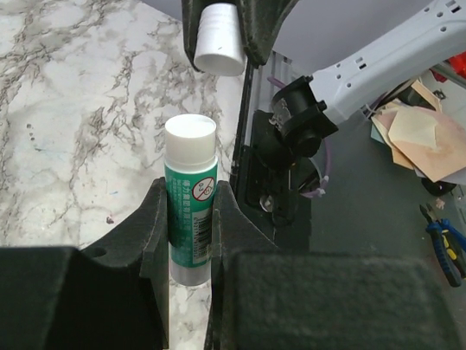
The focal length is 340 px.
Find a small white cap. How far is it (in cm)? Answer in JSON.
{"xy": [220, 55], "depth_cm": 12.0}
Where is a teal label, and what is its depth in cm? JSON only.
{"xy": [191, 191], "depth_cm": 11.9}
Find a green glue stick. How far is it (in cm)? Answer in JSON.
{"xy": [191, 159], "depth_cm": 11.3}
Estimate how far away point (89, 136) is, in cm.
44.4
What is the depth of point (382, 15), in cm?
64.8
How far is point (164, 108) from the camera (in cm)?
53.1
